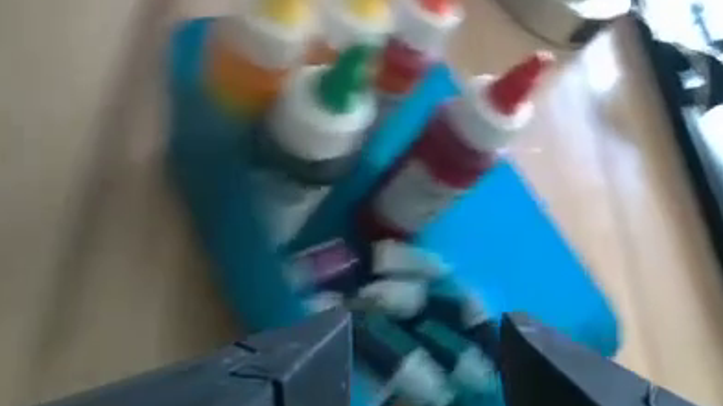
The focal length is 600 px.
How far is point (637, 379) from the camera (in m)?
0.076
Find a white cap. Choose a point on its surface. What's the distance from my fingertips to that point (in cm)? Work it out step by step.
Where the fingertips would meet: pixel (435, 332), depth ≈ 10.9 cm
White cap: pixel (318, 135), depth ≈ 18.3 cm
Forward = object depth − fingertip depth = 18.3 − 10.9 = 7.4 cm
Right of the fingertips ≈ -2.9 cm
Down from the fingertips ≈ -4.7 cm
Total distance = √(forward² + right² + down²) = √(7.4² + (-2.9)² + (-4.7)²) = 9.2 cm
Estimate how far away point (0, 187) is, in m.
0.222
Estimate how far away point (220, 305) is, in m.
0.240
